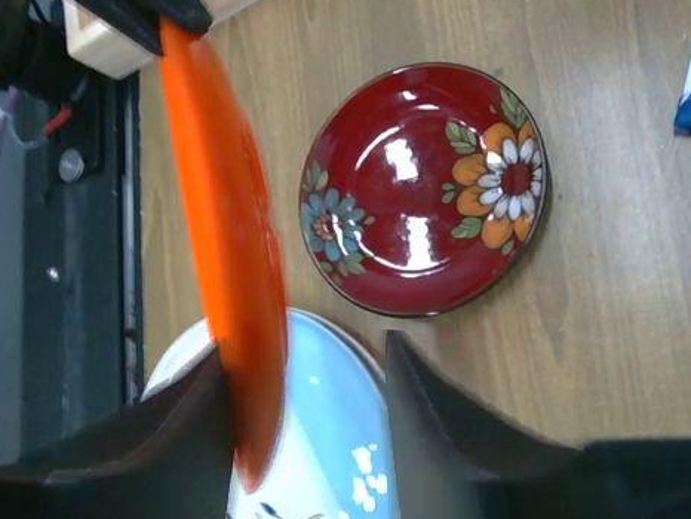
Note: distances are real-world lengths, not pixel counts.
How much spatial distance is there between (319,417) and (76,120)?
1.199ft

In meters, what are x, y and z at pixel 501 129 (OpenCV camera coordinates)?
(0.092, -0.076, 0.343)

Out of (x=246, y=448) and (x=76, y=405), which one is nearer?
(x=246, y=448)

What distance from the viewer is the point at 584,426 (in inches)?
12.32

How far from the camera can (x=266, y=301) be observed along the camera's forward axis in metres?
0.13

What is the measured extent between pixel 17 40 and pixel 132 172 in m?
0.13

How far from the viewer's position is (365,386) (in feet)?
1.17

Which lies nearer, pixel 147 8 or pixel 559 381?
pixel 147 8

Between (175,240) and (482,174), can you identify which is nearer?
(482,174)

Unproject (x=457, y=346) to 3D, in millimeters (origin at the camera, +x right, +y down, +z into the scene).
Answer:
(67, 52, 351)

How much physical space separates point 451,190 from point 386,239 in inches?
1.97

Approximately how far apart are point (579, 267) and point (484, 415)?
0.26 meters

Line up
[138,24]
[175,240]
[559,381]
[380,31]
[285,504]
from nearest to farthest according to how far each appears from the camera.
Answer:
[138,24], [559,381], [285,504], [380,31], [175,240]

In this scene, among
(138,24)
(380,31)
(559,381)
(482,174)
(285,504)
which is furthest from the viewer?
(380,31)

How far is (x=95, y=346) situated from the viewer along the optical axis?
0.50m

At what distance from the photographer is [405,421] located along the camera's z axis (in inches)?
3.59

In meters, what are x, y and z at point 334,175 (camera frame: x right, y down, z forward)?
(-0.007, -0.056, 0.389)

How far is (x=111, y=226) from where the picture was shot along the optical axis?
0.51 meters

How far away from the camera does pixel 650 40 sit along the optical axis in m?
0.33

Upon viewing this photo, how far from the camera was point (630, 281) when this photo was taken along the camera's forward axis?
313 mm

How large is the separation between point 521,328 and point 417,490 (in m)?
0.27

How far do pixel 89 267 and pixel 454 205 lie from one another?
33.5 cm

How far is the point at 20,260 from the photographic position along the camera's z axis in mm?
556
